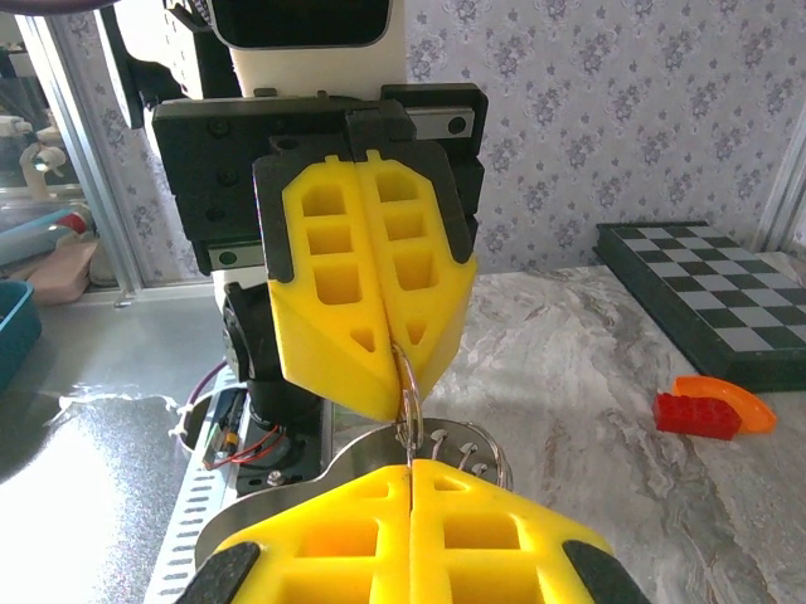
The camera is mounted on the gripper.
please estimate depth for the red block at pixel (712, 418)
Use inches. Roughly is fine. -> 18 inches or so.
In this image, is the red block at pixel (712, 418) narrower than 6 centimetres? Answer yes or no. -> Yes
